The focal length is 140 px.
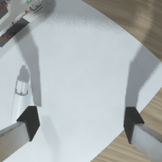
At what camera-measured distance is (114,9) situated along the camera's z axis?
13.9 centimetres

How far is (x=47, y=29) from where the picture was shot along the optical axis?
0.154 m

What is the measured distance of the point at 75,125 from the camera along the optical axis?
0.150 m

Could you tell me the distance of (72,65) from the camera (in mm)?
149

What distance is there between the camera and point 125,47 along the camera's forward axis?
0.138 meters

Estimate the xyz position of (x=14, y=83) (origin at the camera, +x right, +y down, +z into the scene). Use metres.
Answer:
(-0.084, 0.002, 0.164)

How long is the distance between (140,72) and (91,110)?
66mm

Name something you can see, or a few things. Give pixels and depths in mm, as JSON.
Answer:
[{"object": "plug", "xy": [19, 100], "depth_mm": 147}, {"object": "tray", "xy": [5, 6], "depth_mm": 164}]

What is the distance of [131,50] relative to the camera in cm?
13.7

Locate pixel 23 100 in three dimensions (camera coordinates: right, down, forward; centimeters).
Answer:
(-6.7, 2.2, 15.1)

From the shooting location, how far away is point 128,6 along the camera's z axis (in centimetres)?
13.6

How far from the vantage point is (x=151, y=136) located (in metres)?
0.087
